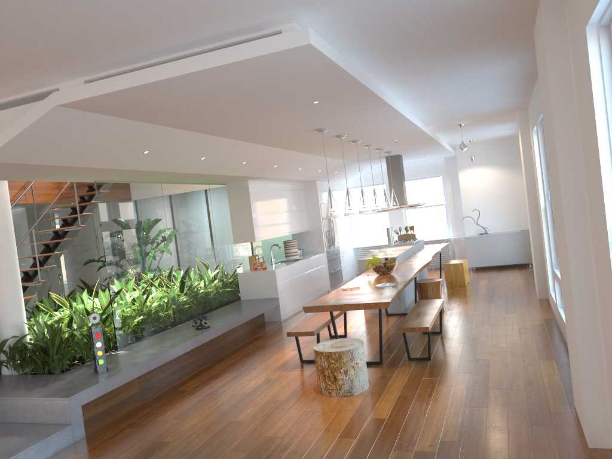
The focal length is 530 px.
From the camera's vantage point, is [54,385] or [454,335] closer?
[54,385]

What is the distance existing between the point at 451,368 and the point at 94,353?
3.35 metres

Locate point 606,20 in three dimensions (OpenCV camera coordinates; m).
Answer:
(1.37, -0.95, 2.42)

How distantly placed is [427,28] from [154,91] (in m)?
1.81

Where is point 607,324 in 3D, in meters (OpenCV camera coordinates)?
(1.62, 0.51, 2.85)

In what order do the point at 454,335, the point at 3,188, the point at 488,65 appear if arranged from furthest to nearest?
the point at 454,335, the point at 3,188, the point at 488,65

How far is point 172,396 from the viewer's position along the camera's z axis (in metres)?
5.20

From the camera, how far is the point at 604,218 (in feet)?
8.51

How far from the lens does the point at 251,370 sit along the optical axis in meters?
5.78

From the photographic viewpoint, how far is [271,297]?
8.39 meters

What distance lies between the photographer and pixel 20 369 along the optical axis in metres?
5.46

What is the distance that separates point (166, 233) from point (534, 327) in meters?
4.65

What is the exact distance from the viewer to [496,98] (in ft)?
20.6

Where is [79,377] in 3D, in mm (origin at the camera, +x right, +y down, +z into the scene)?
(-2094, 1369, 4907)

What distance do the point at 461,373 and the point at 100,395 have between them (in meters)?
3.21

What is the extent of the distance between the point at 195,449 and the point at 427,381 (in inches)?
82.8

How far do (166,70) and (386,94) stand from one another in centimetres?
224

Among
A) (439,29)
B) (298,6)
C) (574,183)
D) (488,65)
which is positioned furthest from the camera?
(488,65)

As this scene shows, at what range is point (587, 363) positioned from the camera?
3179mm

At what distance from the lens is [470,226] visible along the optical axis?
458 inches

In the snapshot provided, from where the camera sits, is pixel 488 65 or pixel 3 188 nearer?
pixel 488 65

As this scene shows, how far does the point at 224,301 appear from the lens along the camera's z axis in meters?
8.11

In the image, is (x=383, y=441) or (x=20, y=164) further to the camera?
(x=20, y=164)
